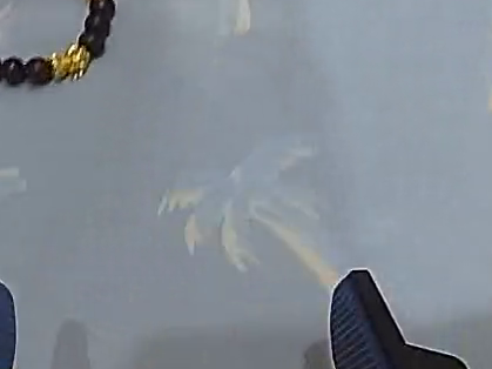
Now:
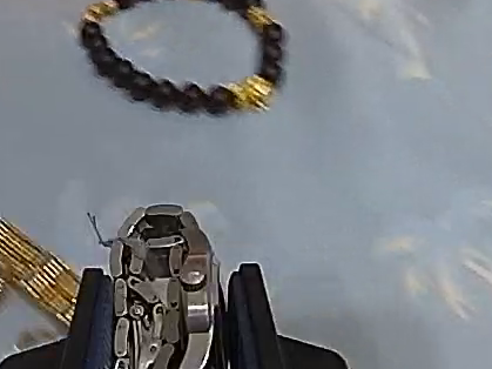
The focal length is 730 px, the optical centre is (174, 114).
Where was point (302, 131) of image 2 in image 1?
[118, 94]
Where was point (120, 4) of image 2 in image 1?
out of view
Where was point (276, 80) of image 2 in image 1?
[95, 48]
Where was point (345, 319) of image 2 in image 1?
[119, 273]
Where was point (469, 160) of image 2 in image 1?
[279, 110]
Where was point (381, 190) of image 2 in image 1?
[179, 146]
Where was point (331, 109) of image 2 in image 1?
[146, 71]
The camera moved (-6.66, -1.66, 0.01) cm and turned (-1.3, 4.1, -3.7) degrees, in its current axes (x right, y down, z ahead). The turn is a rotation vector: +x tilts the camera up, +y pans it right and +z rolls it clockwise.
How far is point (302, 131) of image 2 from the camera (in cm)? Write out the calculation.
Same point in image 1: (118, 94)
Lens distortion: small
Corrected for the turn = (118, 94) rotated by (1.3, -4.1, 3.7) degrees = (67, 72)
Shift in x = 67 - 302 = -235 px
Pixels from centre = 67 - 174 = -107 px
Depth = (focal length * move right - pixels from centre * move ahead) / shift = (730 * (-6.66) - (-107) * 0.01) / (-235) = (-4861.8 - (-1.07)) / (-235) = -4860.73 / (-235) = 20.7 cm
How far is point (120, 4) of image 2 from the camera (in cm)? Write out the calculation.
Same point in image 1: out of view, so can't triangulate
Estimated depth: about 24.4 cm
